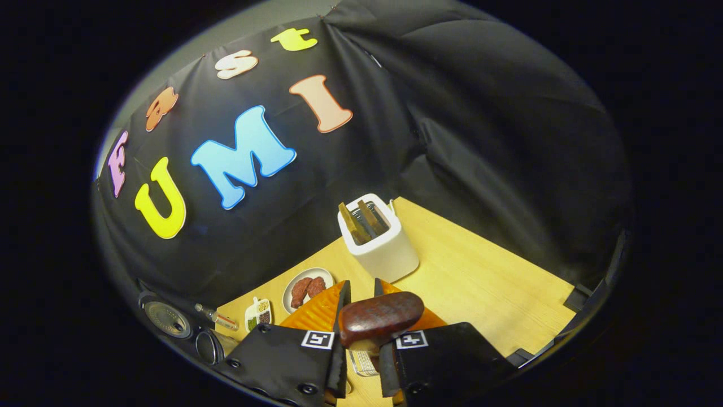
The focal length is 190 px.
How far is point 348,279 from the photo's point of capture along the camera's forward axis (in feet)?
1.562

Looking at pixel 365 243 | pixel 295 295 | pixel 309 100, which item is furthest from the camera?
pixel 309 100

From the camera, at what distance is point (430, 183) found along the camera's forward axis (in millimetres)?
849

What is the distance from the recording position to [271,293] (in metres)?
0.554

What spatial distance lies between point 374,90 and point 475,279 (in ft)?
3.002

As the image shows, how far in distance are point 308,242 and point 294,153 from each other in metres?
0.420

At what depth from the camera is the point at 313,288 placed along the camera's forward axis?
0.475 m

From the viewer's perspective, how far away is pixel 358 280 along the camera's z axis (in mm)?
457

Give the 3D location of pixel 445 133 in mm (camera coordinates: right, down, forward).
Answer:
(373, -380, 696)

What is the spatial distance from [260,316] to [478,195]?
103.1 centimetres

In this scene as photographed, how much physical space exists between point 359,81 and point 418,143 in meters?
0.461

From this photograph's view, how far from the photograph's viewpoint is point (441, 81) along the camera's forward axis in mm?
503

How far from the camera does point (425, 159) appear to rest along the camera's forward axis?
2.744 ft

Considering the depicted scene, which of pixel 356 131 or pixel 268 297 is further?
pixel 356 131

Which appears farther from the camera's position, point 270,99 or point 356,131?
point 356,131

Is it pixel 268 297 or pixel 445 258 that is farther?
pixel 268 297

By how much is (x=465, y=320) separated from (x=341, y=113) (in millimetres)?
880

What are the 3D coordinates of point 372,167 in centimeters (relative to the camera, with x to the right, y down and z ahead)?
(4.4, -21.1, 80.6)

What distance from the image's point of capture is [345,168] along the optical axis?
74.6cm

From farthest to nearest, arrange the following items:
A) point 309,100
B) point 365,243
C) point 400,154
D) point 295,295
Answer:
point 400,154 > point 309,100 > point 295,295 > point 365,243

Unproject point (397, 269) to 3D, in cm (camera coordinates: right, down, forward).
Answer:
(7.8, 15.5, 37.7)

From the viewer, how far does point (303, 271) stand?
21.66 inches

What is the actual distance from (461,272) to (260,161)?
743 millimetres
